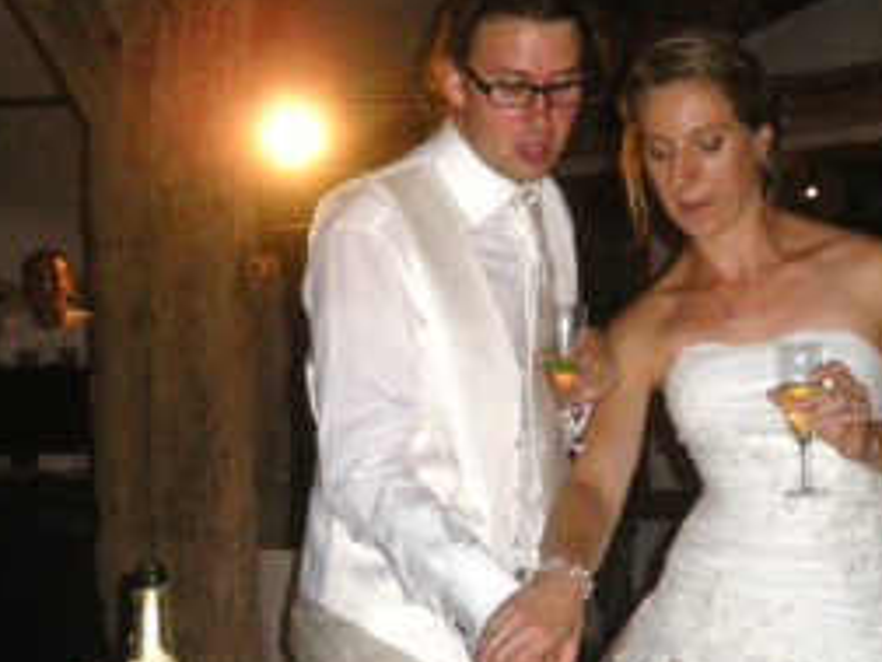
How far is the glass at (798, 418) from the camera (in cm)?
228.0
